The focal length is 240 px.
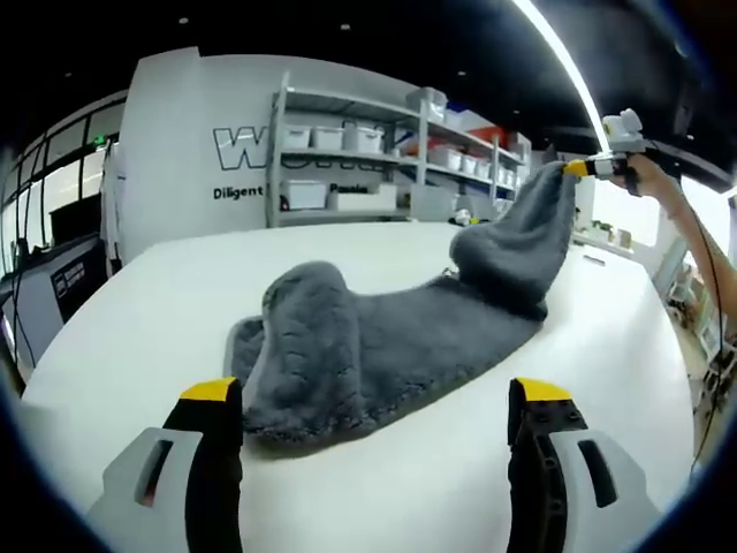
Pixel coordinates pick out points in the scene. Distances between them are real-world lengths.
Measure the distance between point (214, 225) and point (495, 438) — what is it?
264.2cm

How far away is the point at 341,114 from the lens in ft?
7.698

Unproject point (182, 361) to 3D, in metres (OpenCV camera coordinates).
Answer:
(-0.183, 0.082, 0.170)

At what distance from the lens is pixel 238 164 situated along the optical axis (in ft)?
6.594

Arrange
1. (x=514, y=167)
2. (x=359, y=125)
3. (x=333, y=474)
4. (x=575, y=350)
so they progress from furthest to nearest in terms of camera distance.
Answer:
1. (x=514, y=167)
2. (x=359, y=125)
3. (x=575, y=350)
4. (x=333, y=474)

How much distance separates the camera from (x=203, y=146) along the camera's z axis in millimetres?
1721

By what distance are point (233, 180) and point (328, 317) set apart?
2500 mm

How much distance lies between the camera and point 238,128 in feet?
6.128

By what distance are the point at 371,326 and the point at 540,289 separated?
0.753 ft

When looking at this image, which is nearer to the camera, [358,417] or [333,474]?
[333,474]

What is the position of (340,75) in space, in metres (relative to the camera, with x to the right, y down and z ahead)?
(-0.404, -2.414, 2.212)

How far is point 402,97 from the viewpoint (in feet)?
8.876

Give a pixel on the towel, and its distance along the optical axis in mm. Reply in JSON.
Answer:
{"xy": [380, 346], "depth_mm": 219}

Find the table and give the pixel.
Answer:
[138,334]

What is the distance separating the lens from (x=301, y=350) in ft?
0.568

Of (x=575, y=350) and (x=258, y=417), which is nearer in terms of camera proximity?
(x=258, y=417)

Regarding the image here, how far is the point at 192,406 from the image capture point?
0.209 ft

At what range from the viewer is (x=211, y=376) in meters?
0.163

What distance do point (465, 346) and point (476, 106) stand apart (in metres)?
4.648
